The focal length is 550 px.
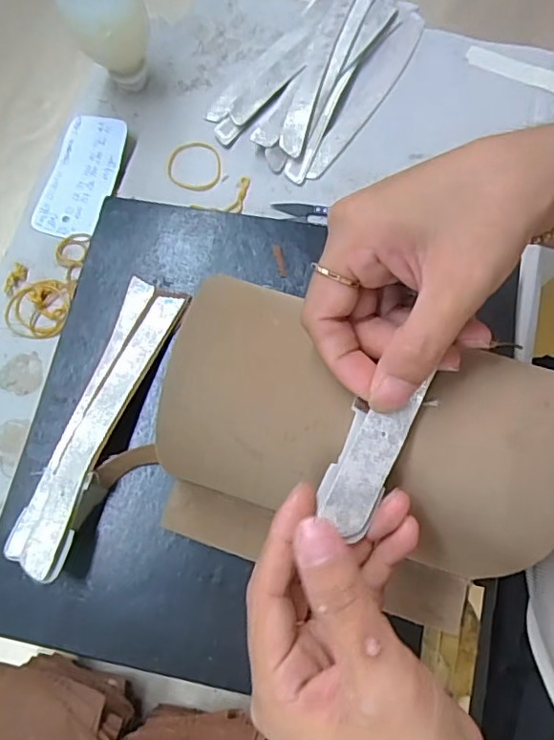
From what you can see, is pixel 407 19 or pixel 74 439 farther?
pixel 407 19

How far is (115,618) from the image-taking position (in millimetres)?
328

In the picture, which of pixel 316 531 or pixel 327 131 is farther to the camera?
pixel 327 131

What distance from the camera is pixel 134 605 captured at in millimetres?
330

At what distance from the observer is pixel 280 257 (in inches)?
15.33

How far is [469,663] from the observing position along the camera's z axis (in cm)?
32.1

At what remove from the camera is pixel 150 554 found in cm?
34.1

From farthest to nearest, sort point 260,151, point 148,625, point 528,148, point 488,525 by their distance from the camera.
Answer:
1. point 260,151
2. point 148,625
3. point 488,525
4. point 528,148

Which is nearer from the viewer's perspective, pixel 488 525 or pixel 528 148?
pixel 528 148

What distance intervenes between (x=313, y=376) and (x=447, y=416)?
0.058 metres

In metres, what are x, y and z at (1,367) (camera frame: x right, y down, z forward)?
(-0.196, -0.002, 0.393)

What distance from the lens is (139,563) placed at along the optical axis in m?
0.339

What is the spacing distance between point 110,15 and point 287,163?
0.157 metres

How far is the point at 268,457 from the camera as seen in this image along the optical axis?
0.814 ft

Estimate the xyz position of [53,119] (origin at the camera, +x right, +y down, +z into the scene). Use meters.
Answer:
(-0.182, -0.204, 0.449)

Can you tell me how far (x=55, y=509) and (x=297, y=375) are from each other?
0.583 ft

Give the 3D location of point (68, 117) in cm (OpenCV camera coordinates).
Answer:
(-16.9, -20.5, 44.8)

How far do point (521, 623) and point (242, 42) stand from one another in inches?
19.48

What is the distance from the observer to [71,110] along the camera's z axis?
1.485 feet

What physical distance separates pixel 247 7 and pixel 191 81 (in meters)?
0.091

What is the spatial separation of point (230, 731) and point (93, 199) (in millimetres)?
369

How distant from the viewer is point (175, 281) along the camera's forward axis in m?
0.387

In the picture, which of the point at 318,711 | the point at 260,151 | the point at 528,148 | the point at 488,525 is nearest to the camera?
the point at 318,711
